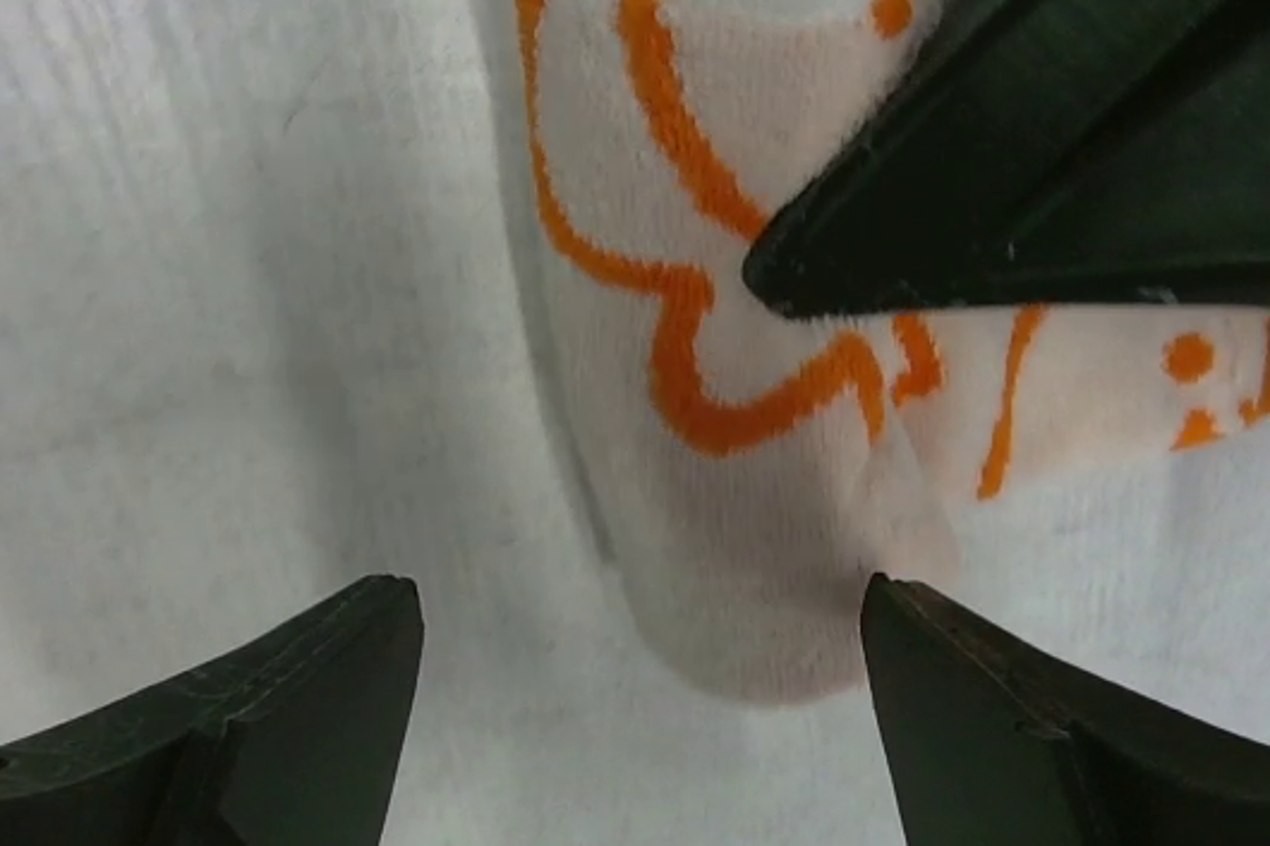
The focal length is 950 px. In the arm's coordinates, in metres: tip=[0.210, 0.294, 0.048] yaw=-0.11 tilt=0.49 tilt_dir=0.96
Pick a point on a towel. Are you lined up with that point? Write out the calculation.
Towel: at (708, 44)
Where the gripper would land: (592, 517)
Gap right in the image ≈ 0.015 m
Gap up in the image ≈ 0.078 m
Image right, in the arm's axes = (cos(yaw), sin(yaw)) = (cos(-0.11), sin(-0.11)) = (0.994, -0.110)
Image up, in the arm's axes = (-sin(yaw), cos(yaw)) = (0.110, 0.994)
Move = gap right × image right + gap up × image up = 0.015 × (0.994, -0.110) + 0.078 × (0.110, 0.994) = (0.023, 0.076) m
New position = tip + move = (0.210, 0.294) + (0.023, 0.076) = (0.233, 0.370) m
Length of the move = √(0.023² + 0.076²) = 0.079 m
Lined up (within 0.02 m)? 0.079 ≥ 0.02, so no
